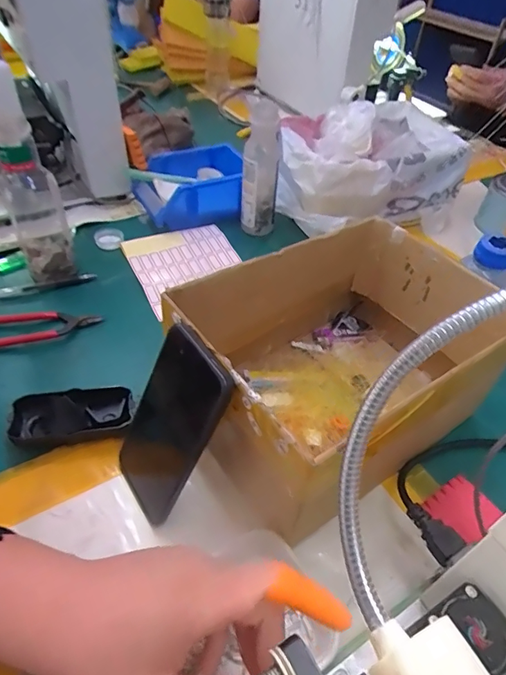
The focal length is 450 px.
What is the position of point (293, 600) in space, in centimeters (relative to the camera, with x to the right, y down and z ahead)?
(2.0, 13.4, 22.8)

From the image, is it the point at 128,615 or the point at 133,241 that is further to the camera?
the point at 133,241

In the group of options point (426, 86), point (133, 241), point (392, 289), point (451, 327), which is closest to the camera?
point (451, 327)

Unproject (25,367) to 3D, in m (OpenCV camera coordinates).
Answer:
(-0.253, 0.033, 0.502)

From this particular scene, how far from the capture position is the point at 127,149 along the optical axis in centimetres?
76.6

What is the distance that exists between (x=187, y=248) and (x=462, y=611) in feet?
1.827

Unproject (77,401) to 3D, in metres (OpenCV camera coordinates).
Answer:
(-0.170, 0.063, 0.439)

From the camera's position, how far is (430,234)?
767 millimetres

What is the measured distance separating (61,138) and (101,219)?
0.155 metres

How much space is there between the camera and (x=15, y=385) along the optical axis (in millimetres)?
490

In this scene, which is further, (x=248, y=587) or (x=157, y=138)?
(x=157, y=138)

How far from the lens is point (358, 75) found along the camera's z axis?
0.993 m

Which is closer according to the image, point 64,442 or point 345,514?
point 345,514

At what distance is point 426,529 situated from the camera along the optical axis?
34.3 centimetres

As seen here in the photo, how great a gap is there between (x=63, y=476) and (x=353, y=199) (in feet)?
1.784

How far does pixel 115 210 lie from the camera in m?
0.751

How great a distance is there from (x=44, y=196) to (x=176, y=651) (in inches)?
25.65

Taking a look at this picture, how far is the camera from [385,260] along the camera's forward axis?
0.509m

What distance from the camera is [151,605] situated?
8.98 inches

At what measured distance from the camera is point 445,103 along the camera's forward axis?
1150 mm

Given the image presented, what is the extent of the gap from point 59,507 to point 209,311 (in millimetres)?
210

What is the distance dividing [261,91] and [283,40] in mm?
199

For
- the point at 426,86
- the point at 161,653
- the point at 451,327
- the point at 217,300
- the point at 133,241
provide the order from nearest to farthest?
the point at 451,327 < the point at 161,653 < the point at 217,300 < the point at 133,241 < the point at 426,86
